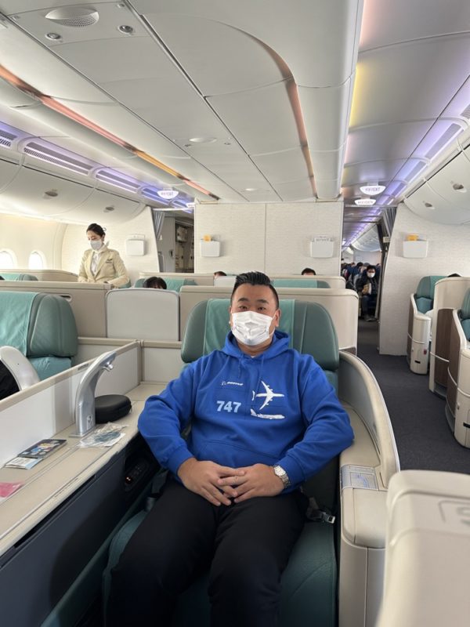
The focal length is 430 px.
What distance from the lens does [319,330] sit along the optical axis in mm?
2271

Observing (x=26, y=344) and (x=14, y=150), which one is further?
(x=14, y=150)

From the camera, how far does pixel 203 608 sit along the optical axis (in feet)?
4.82

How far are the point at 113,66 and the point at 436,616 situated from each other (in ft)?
10.1

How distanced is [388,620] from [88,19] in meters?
2.64

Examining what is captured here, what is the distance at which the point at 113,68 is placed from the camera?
2.73 meters

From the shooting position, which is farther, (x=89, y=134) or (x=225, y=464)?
(x=89, y=134)

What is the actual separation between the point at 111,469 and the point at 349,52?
240 cm

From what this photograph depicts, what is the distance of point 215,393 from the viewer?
1935mm

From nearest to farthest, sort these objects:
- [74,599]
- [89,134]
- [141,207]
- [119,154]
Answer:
[74,599] → [89,134] → [119,154] → [141,207]

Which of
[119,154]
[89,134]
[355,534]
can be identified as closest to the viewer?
[355,534]

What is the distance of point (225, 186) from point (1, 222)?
5028 millimetres

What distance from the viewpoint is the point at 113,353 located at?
6.16ft

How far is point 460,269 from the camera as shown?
8.20 meters

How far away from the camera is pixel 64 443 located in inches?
69.1

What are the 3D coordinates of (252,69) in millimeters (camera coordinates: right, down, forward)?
(112, -1547, 2727)

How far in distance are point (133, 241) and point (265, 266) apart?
134 inches

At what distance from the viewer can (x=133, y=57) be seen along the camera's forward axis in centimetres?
256

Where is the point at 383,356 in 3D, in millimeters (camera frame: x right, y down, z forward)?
(2881, 828, 8344)

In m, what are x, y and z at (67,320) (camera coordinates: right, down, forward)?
(-1.13, 0.05, 2.89)

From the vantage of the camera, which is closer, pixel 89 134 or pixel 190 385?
pixel 190 385

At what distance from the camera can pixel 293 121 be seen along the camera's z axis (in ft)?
12.5

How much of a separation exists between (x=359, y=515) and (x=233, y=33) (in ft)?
7.68
